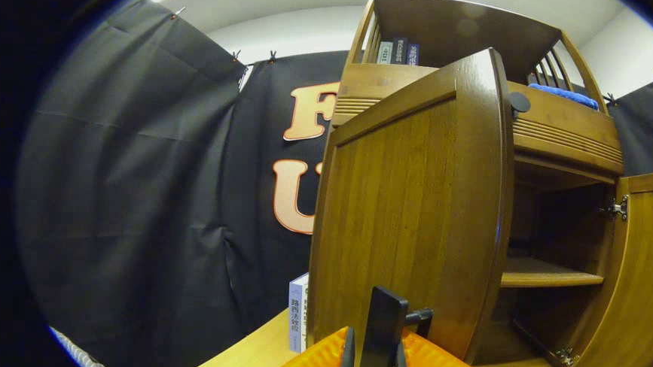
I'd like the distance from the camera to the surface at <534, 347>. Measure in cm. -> Approximately 29.3 centimeters
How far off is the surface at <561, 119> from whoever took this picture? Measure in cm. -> Approximately 25.5 centimeters
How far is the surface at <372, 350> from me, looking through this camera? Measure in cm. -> Approximately 10.9 centimeters
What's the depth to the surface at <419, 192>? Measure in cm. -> Approximately 16.8 centimeters
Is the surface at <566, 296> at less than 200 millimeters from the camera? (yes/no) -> No
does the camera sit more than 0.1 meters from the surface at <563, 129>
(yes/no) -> Yes
